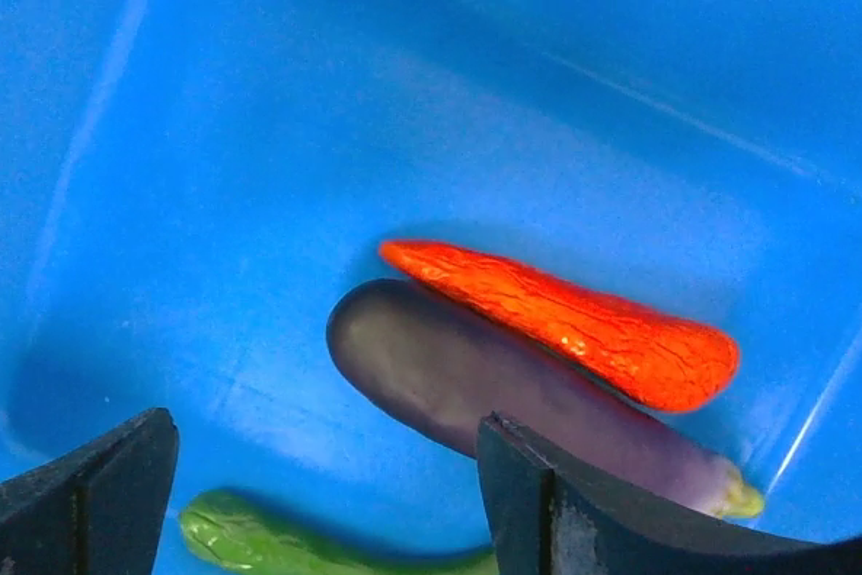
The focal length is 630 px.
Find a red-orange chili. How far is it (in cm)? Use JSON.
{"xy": [572, 323], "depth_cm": 23.7}
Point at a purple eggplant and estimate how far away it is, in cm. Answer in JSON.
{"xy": [507, 386], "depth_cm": 22.9}
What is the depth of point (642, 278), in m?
0.261
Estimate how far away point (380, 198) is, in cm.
25.5
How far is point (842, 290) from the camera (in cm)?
26.1
